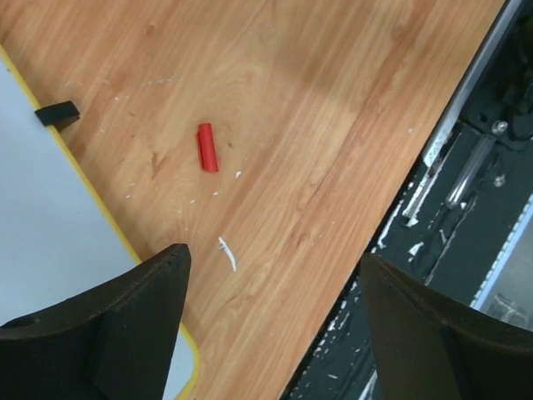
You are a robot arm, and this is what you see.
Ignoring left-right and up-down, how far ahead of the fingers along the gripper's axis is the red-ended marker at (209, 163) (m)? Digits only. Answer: 0.155
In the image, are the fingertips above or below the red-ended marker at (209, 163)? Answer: Below.
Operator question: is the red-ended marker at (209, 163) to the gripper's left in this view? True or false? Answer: True.
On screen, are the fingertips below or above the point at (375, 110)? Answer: Below.
